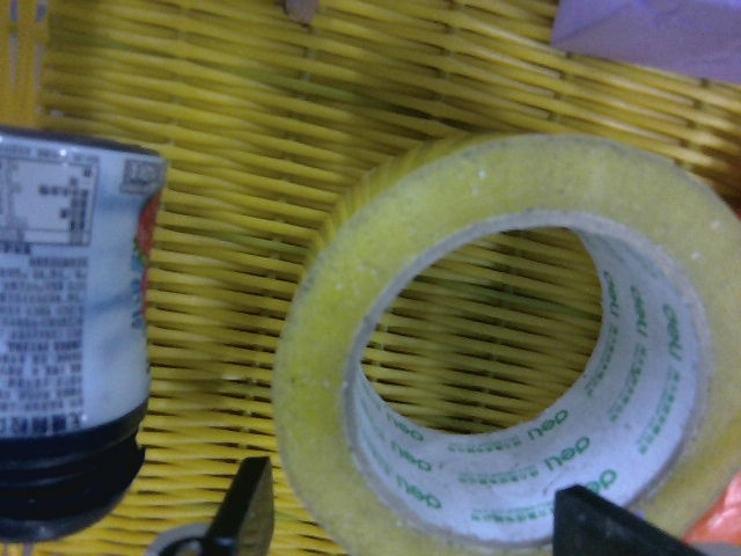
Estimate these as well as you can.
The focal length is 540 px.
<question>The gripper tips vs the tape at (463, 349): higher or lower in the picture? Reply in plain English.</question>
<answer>The gripper tips are lower in the picture.</answer>
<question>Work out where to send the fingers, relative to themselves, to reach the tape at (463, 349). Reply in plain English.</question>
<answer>Should be 0.017 m to the right, 0.034 m up and 0.015 m forward.</answer>
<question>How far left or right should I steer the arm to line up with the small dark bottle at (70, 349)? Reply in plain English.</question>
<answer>0.076 m to the left, approximately.</answer>
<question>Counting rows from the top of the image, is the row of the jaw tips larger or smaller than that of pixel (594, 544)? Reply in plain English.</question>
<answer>The row number is smaller for the jaw tips.</answer>
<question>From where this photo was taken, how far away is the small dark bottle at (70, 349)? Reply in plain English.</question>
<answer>It's about 0.114 m away.</answer>
